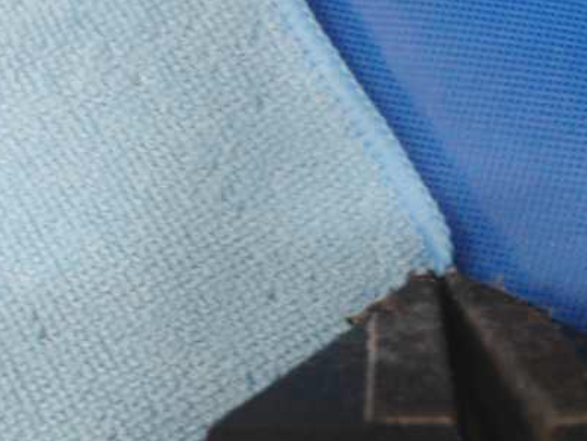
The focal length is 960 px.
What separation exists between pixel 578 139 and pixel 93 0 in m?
0.088

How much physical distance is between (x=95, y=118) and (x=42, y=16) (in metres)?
0.020

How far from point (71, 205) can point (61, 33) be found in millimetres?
31

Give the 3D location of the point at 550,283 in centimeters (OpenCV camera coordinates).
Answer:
(4.1, 1.0, 15.1)

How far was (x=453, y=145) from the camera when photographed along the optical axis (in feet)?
0.517

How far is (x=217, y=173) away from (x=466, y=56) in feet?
0.153

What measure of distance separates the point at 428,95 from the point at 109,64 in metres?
0.056

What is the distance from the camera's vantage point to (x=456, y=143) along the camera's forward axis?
0.158 meters

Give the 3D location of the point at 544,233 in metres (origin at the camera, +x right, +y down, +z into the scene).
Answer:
(0.039, 0.002, 0.147)

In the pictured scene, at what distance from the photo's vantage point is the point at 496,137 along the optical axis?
15.0 centimetres

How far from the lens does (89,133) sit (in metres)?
0.170

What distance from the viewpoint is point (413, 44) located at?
0.154 metres

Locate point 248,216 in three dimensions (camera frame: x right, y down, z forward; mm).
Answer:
(-8, -1, 165)

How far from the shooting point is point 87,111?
0.171 metres

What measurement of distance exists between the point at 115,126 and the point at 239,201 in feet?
0.083

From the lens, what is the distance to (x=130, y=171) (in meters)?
0.168

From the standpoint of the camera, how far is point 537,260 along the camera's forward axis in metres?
0.153

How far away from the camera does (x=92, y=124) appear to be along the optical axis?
17.0cm
